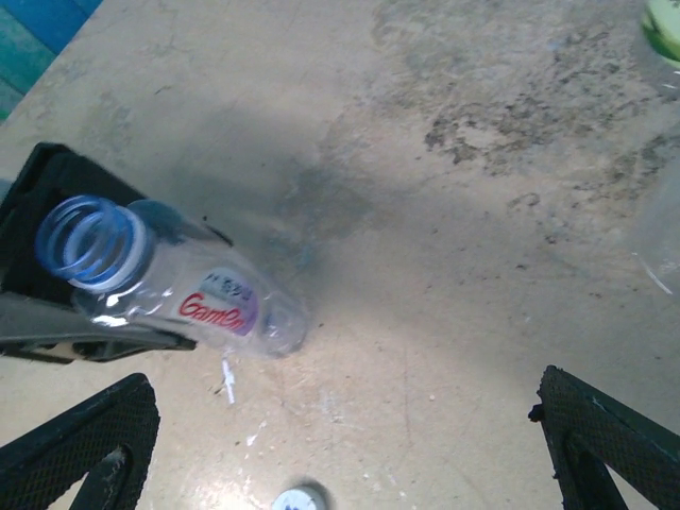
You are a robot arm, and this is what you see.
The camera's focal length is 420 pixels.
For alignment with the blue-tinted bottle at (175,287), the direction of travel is left.
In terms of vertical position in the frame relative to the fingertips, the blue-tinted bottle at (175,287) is further up.
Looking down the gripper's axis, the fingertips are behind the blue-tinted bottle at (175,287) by 6.3 cm.
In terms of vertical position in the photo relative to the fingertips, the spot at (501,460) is further down.
